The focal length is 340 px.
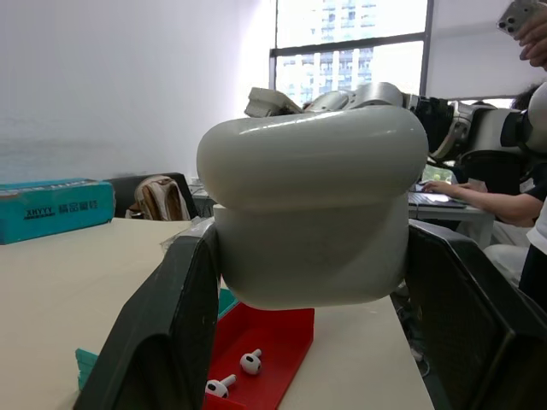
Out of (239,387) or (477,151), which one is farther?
(477,151)

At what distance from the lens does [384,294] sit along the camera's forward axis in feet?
0.291

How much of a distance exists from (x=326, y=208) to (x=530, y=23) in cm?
65.8

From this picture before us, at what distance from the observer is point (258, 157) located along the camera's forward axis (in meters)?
0.074

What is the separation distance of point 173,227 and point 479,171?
2.125 ft

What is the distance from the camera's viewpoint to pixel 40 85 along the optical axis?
83.4 cm

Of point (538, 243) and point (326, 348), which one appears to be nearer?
point (326, 348)

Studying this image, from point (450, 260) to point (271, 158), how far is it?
4.4 cm

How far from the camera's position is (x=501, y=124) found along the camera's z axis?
0.332 m

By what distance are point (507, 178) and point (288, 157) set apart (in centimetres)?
36.1

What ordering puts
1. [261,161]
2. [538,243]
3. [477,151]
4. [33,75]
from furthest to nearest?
[33,75], [538,243], [477,151], [261,161]

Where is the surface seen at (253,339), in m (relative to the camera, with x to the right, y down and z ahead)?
(-0.019, 0.131, 0.329)

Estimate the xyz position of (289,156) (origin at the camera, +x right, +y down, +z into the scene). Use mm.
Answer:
(4, -11, 74)

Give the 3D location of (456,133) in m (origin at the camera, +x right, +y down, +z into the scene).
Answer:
(0.195, -0.078, 0.353)

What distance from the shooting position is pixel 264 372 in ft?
0.936

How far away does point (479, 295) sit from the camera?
61 millimetres

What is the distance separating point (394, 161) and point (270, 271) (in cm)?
4.2

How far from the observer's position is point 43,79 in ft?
2.748

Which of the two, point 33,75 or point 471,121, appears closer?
point 471,121

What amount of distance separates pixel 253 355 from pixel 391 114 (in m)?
0.267

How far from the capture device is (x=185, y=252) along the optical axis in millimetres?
77

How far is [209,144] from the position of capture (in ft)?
0.251

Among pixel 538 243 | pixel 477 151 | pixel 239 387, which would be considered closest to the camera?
pixel 239 387
